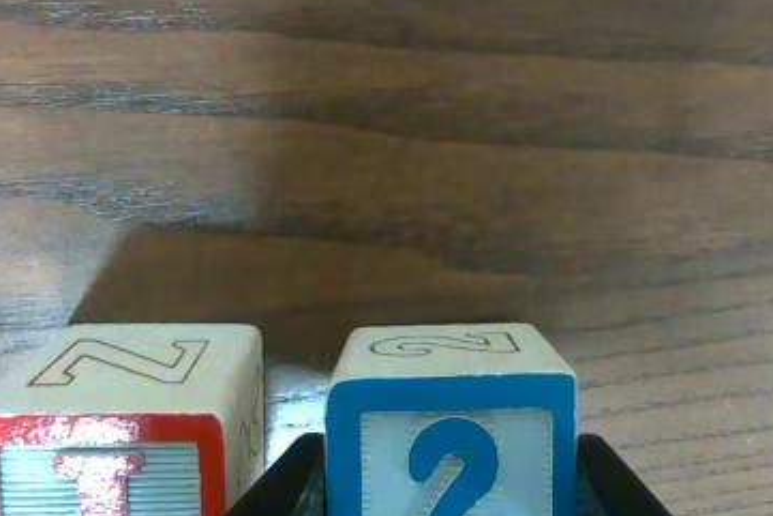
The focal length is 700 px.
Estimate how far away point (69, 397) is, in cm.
8.1
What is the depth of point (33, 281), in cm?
10.4
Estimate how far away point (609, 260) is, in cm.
11.3
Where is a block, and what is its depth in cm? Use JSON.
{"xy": [450, 405], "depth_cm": 7.8}
